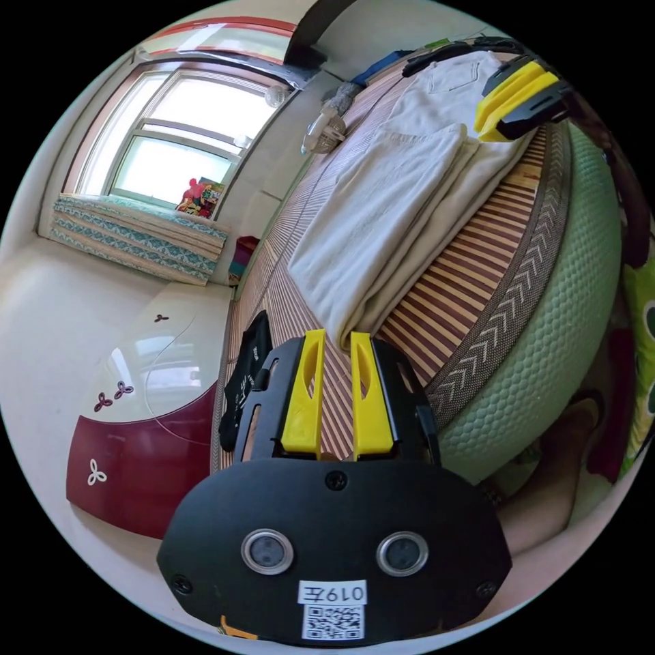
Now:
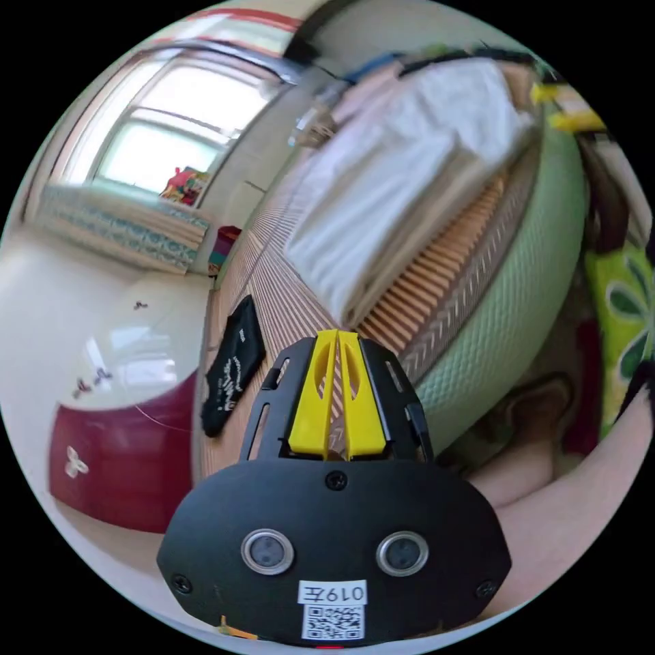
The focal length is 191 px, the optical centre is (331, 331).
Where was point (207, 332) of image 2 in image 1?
[227, 344]
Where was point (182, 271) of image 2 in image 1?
[203, 282]
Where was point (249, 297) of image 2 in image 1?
[263, 312]
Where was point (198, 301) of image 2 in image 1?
[219, 312]
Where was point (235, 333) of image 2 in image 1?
[250, 350]
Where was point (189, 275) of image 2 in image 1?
[210, 286]
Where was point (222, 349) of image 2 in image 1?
[239, 365]
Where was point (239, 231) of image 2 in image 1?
[257, 241]
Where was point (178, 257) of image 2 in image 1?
[198, 268]
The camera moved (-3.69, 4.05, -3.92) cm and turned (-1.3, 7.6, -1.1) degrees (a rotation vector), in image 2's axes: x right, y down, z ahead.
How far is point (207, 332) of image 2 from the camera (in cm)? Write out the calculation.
In image 1: (227, 344)
Lens distortion: too large to triangulate
Depth by eye ≈ 128.4 cm
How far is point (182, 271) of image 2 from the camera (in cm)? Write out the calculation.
In image 1: (203, 282)
Lens distortion: too large to triangulate
Depth by eye ≈ 181.6 cm
